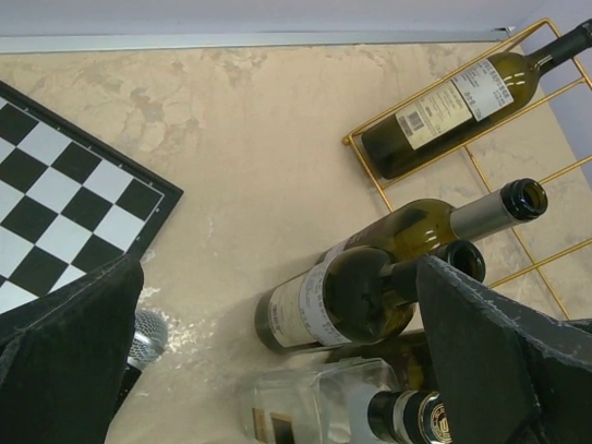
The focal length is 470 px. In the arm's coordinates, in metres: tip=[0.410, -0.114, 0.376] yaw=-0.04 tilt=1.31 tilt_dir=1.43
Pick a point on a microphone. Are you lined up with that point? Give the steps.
Microphone: pixel (150, 335)
Spot straight below the gripper: (159, 356)
Offset right in the image ≈ -0.011 m
Offset up in the image ≈ 0.017 m
Image right, in the arm's axes = (cos(yaw), sin(yaw)) = (cos(-0.04), sin(-0.04)) = (0.999, -0.040)
Image up, in the arm's axes = (-sin(yaw), cos(yaw)) = (0.040, 0.999)
Move = offset right · image right + offset up · image up = -0.011 · (0.999, -0.040) + 0.017 · (0.040, 0.999) = (-0.010, 0.017) m
Target = tip + move = (0.410, -0.114) + (-0.010, 0.017) = (0.400, -0.097) m
Length of the move = √((-0.010)² + 0.017²) = 0.01972 m
Lined up (within 0.02 m)? 0.01972 < 0.02, so yes
